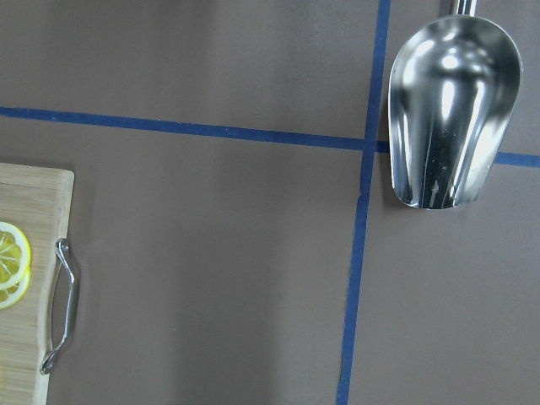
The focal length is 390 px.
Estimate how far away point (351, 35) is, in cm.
34.1
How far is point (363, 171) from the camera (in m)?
0.34
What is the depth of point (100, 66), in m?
0.36
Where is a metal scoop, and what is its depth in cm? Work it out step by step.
Location: (451, 109)
Endpoints: (388, 105), (513, 105)
Apparent span = 513 − 388 = 125 px
True span ≈ 9.2 cm
Depth = focal length × true span / apparent span = 390 × 9.2 / 125 = 28.7 cm
